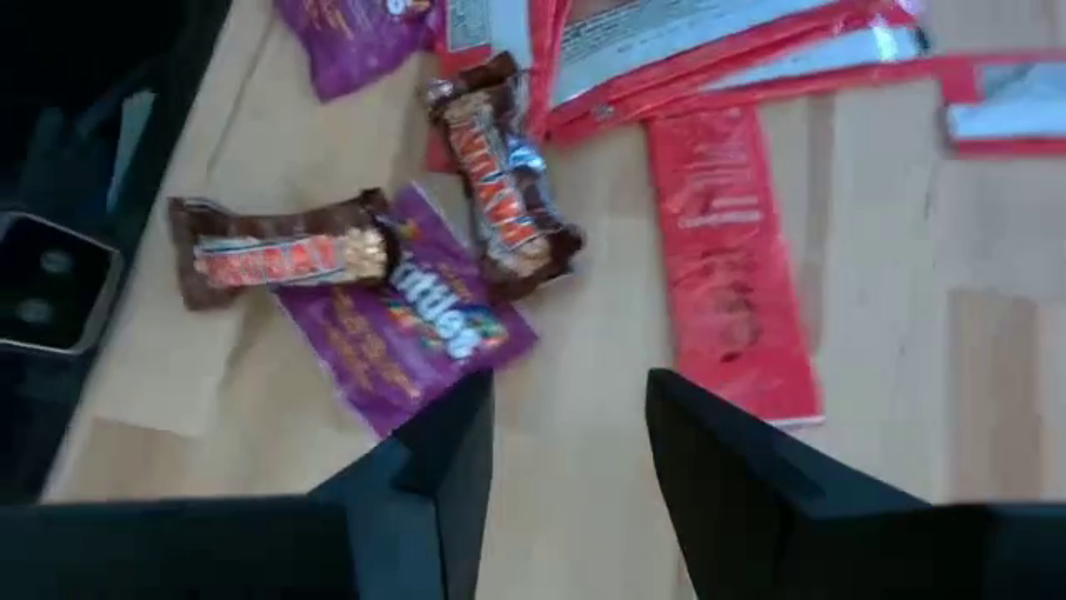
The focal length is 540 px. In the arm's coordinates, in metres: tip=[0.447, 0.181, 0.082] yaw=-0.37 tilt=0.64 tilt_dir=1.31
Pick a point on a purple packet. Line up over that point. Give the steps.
Purple packet: at (400, 327)
Where the gripper would land: (580, 418)
Gap right in the picture ≈ -0.067 m
Gap up in the picture ≈ 0.033 m
Picture right, in the arm's axes = (cos(yaw), sin(yaw)) = (cos(-0.37), sin(-0.37)) = (0.932, -0.362)
Picture up, in the arm's axes = (-sin(yaw), cos(yaw)) = (0.362, 0.932)
Move = gap right × picture right + gap up × picture up = -0.067 × (0.932, -0.362) + 0.033 × (0.362, 0.932) = (-0.050, 0.055) m
Goal = tip + move = (0.447, 0.181) + (-0.050, 0.055) = (0.397, 0.236) m
Length of the move = √((-0.050)² + 0.055²) = 0.074 m
Already lined up (within 0.02 m)? 0.074 ≥ 0.02, so no
